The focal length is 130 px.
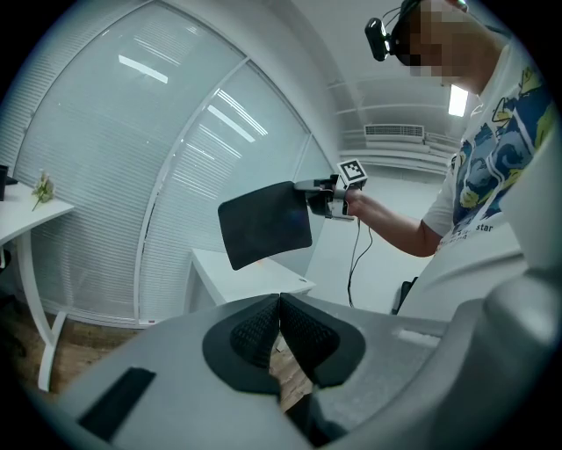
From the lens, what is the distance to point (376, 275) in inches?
71.12

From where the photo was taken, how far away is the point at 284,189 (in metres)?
0.360

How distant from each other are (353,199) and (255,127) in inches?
45.22

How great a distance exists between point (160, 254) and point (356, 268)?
250.1 centimetres

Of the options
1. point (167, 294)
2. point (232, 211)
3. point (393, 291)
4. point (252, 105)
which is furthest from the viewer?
point (393, 291)

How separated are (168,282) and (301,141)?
1.979 metres

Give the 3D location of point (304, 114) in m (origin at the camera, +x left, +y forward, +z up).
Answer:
(-0.285, 1.410, 1.430)

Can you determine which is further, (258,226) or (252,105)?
(252,105)

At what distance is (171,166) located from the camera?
0.652 metres

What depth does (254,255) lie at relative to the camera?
1.209 ft

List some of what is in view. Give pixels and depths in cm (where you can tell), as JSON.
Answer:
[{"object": "shirt", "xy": [492, 168]}, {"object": "tabletop", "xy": [246, 286], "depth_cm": 65.0}]

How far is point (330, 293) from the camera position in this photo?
2.089 metres

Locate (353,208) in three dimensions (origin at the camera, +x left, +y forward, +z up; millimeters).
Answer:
(-187, 322, 43)

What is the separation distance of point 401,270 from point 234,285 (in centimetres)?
239.3

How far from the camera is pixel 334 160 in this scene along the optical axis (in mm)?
2186

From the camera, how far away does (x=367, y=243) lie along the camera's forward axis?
6.584ft

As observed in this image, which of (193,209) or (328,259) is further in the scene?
(328,259)

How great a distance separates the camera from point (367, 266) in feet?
6.282
